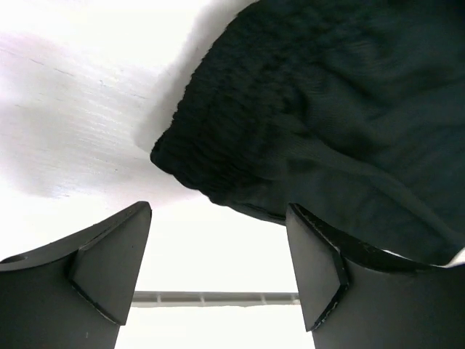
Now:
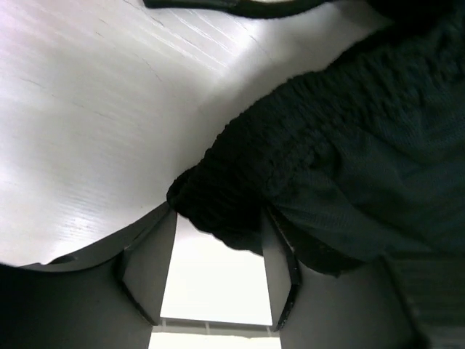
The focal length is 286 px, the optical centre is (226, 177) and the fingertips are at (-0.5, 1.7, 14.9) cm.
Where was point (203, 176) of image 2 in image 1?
[179, 128]
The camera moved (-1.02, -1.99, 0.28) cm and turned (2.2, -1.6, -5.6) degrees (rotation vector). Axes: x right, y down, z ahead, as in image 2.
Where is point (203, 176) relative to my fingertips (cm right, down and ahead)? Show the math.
Match in image 1: (179, 128)
Lens distortion: small
With the camera's turn undone = (179, 128) rotated by (-2.2, 1.6, 5.6) degrees = (192, 135)
Shift in y = 135 - 176 = -41 px
Pixels from centre = 135 - 177 = -42 px
Depth = (focal length * move down - pixels from centre * move ahead) / shift = (286 * (-1.99) - (-42) * 0.28) / (-41) = (-569.14 - (-11.76)) / (-41) = -557.38 / (-41) = 13.6 cm
Right of the camera = (x - centre x) * depth / focal length = (203 - 226) * 13.6 / 286 = -1.1 cm
Down from the camera = (y - centre y) * depth / focal length = (176 - 177) * 13.6 / 286 = 0.0 cm
From the fingertips = (right, down, depth) - fingertips = (-1.1, 0.0, 13.6) - (-0.5, 1.7, 14.9) = (-0.6, -1.7, -1.3) cm
Between the fingers? no
